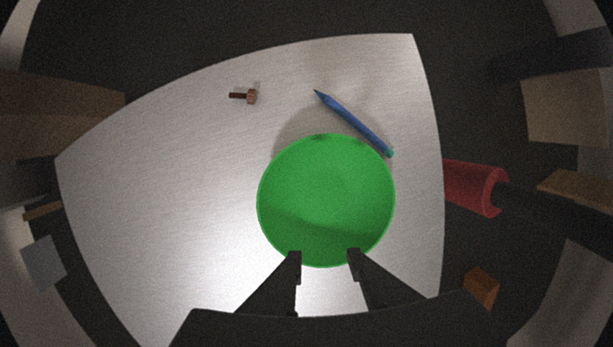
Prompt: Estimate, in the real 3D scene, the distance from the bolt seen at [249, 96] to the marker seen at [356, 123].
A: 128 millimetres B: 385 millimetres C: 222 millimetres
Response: A

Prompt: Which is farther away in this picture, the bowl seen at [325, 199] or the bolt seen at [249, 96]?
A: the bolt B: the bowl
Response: B

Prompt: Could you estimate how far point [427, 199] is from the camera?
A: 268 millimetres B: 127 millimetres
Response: A

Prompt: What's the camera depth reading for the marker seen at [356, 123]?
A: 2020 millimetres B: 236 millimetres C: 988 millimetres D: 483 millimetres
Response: B

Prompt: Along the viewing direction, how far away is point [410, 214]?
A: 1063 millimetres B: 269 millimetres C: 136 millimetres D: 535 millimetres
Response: B

